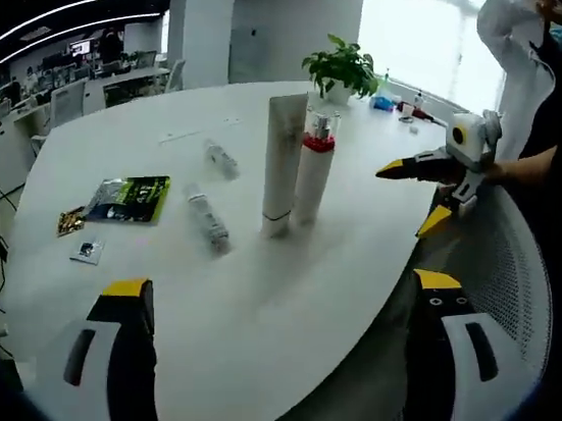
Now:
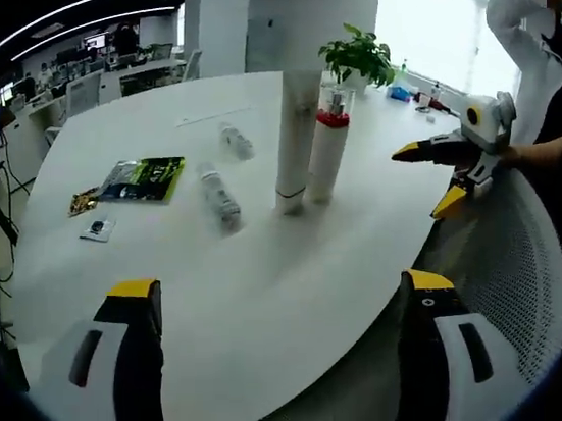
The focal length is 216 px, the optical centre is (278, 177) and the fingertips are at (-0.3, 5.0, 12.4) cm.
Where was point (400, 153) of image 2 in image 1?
[384, 170]
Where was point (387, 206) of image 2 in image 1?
[371, 225]
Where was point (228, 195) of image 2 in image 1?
[215, 219]
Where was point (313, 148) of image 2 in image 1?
[299, 172]
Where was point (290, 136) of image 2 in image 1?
[276, 161]
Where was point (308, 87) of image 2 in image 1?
[294, 111]
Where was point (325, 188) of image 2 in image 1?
[311, 210]
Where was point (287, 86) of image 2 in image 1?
[274, 112]
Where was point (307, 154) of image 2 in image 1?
[293, 178]
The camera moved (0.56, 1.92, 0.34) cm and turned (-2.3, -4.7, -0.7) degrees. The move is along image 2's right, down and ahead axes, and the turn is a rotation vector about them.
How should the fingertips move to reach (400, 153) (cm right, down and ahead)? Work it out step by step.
In image 1: (384, 170)
Lens distortion: too large to triangulate
Estimated depth ~ 29.4 cm
Right of the camera ~ 18.8 cm
Down from the camera ~ -3.7 cm
Offset = (right, down, depth) - fingertips = (18.8, -3.7, 29.4) - (-0.3, 5.0, 12.4) = (19.1, -8.7, 17.0) cm
Would closing now pinch that exact spot? no
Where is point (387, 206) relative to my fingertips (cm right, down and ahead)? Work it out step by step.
In image 1: (371, 225)
Lens distortion: too large to triangulate
Estimated depth ~ 32.1 cm
Right of the camera ~ 17.8 cm
Down from the camera ~ 4.8 cm
Offset = (right, down, depth) - fingertips = (17.8, 4.8, 32.1) - (-0.3, 5.0, 12.4) = (18.1, -0.2, 19.7) cm
Would closing now pinch that exact spot? no
